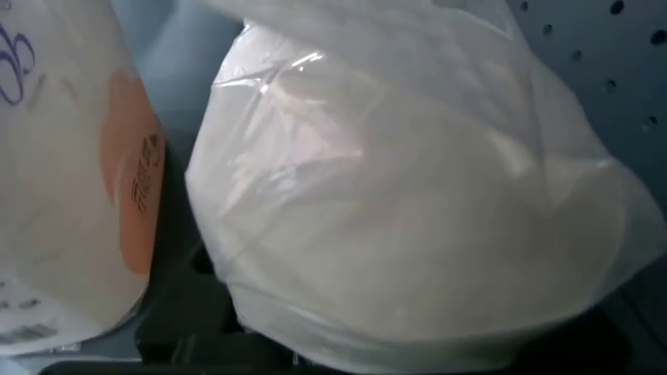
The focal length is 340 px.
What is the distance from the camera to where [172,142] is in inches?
9.20

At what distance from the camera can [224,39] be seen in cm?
30.3

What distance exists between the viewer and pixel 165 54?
0.281 m

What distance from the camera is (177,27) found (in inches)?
11.90

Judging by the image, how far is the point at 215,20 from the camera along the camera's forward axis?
315mm

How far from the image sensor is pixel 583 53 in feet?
0.629

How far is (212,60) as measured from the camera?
0.933 feet

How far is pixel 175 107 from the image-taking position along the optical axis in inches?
9.89
